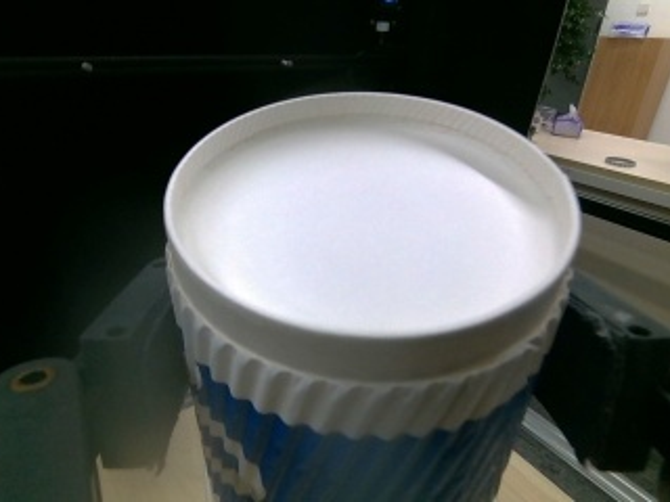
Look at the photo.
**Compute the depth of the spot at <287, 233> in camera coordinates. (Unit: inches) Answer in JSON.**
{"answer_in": 2.8}

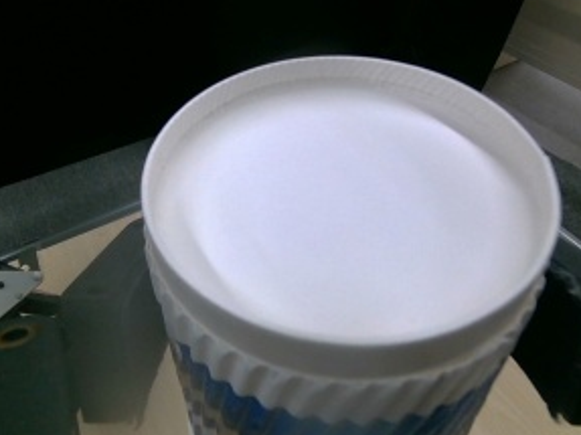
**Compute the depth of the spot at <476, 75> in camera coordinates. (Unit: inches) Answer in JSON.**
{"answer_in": 54.6}

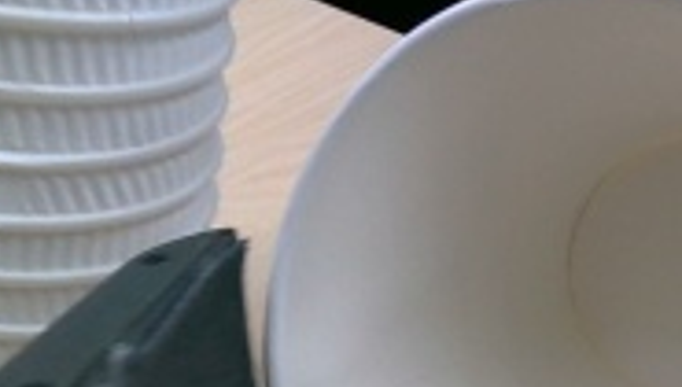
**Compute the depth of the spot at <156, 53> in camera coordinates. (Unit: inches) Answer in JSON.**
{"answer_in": 6.7}

